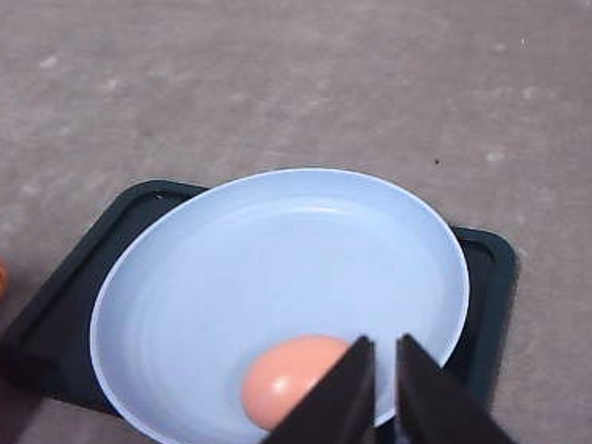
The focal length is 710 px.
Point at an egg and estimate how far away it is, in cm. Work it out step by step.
Location: (290, 368)
Edges: (246, 413), (320, 335)
Size in the image = sqrt((320 - 246)^2 + (413 - 335)^2) = 108 px
Real size ≈ 4.8 cm
Distance from the camera = focal length * real size / size in the image = 710 * 4.8 / 108 = 31.6 cm
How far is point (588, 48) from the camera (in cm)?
61.4
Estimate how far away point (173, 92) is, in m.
0.60
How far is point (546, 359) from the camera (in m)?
0.38
